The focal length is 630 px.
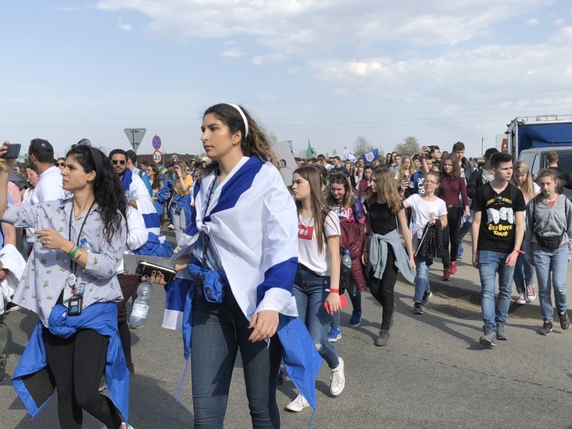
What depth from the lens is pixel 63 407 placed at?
3.41 m

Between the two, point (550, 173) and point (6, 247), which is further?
point (550, 173)

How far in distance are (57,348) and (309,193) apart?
2.18 m

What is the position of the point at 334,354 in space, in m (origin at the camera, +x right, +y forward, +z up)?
(0.38, 4.88, -1.08)

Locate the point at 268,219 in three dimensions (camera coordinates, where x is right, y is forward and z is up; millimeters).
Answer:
(-79, 2863, -24)

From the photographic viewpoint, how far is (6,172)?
12.3 feet

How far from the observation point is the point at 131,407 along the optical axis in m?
4.67

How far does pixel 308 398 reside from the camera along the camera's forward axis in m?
2.81

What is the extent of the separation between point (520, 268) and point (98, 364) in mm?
5822

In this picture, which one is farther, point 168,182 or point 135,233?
point 168,182

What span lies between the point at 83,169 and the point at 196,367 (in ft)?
4.44

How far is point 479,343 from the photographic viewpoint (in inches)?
249

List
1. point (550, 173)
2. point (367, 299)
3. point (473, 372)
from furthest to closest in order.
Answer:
point (367, 299) → point (550, 173) → point (473, 372)

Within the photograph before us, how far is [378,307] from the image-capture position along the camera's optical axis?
8.18 metres

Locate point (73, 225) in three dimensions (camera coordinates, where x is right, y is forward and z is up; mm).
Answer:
(-1166, 3463, -61)

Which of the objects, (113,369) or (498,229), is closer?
(113,369)

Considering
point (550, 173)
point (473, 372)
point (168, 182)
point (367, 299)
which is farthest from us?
point (168, 182)

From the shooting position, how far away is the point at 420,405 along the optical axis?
464cm

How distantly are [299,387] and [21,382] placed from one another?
161 centimetres

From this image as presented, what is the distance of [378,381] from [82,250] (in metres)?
2.91

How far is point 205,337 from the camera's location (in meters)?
2.98

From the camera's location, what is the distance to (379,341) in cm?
632

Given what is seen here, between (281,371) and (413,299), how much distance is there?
370cm
